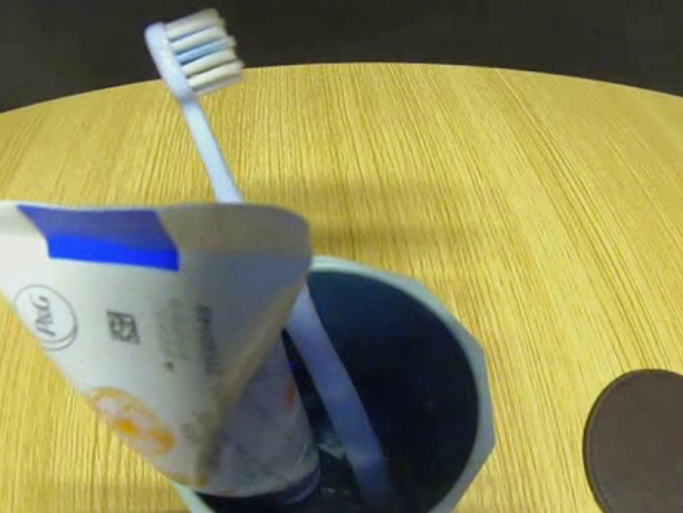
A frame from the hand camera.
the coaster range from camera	20.3 cm
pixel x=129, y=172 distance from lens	33.5 cm
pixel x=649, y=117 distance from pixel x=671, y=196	11.6 cm
